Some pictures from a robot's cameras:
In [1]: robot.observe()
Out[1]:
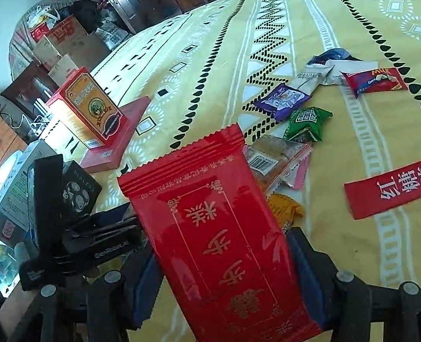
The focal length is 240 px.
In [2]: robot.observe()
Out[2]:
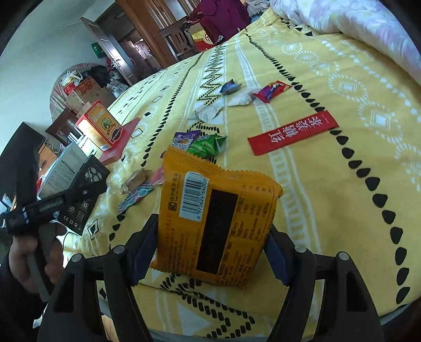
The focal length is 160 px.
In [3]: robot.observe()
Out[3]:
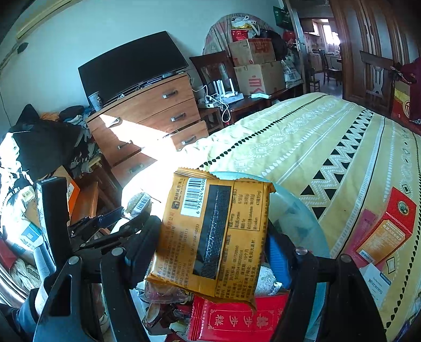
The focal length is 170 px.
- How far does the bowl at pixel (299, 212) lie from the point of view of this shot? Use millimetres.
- 222 mm
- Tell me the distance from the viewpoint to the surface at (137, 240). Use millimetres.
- 79 mm
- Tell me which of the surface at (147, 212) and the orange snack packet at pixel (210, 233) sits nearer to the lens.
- the orange snack packet at pixel (210, 233)
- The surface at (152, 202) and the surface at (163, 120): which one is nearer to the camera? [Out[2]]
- the surface at (152, 202)
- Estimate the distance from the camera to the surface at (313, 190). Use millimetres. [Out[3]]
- 373 mm
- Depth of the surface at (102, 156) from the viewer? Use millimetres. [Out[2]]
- 420 mm
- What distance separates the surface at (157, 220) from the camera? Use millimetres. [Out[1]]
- 100 mm
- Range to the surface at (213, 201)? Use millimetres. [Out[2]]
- 91 mm
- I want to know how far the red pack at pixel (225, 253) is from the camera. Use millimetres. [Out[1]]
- 95 mm
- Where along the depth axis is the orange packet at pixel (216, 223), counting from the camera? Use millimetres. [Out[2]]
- 91 mm
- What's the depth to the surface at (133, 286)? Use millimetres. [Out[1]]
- 75 mm
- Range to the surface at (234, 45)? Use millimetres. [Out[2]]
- 661 mm
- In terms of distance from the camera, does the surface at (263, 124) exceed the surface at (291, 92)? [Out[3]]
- no
